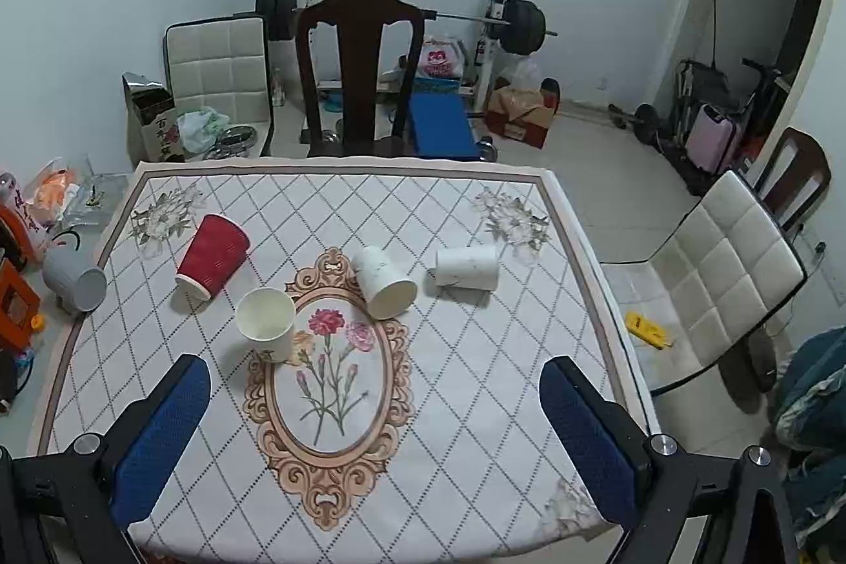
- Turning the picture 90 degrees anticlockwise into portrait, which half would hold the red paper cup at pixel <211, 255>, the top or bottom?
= bottom
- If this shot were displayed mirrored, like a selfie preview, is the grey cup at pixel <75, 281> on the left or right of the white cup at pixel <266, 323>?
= right
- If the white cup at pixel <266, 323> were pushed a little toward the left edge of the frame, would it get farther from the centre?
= yes
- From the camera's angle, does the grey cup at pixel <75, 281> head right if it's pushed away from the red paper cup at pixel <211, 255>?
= no
